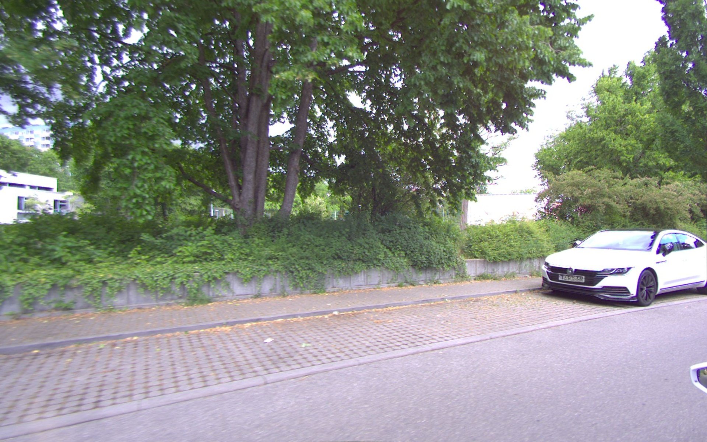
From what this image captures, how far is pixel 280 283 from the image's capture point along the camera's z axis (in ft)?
22.9

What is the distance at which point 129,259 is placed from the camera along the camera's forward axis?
623cm

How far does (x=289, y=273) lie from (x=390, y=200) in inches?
254

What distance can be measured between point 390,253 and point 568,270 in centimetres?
363

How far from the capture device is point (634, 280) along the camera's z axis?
6.74 meters

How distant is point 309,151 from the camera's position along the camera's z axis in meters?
12.8

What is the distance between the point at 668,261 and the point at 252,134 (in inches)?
366

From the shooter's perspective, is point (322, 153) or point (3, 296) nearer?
point (3, 296)

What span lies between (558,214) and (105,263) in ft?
48.2

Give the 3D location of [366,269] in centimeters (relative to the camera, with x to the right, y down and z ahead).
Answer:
(22, 97, 793)

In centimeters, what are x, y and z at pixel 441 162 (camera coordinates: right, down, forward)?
(255, -175, 1082)

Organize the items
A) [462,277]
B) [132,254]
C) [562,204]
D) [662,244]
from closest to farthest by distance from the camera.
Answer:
[132,254]
[662,244]
[462,277]
[562,204]

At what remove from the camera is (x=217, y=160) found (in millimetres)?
11653

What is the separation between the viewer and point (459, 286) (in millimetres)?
7974

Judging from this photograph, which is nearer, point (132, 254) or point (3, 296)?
point (3, 296)

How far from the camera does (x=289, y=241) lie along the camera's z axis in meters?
8.35

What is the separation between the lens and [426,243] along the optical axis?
878cm

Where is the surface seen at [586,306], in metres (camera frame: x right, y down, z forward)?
(4.11, 1.42, 6.46)

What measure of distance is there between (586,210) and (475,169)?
7.34 meters

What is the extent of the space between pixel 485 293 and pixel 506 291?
56 cm

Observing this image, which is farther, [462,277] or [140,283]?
[462,277]

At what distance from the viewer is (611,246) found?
741 centimetres

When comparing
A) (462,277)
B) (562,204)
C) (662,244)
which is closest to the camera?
(662,244)
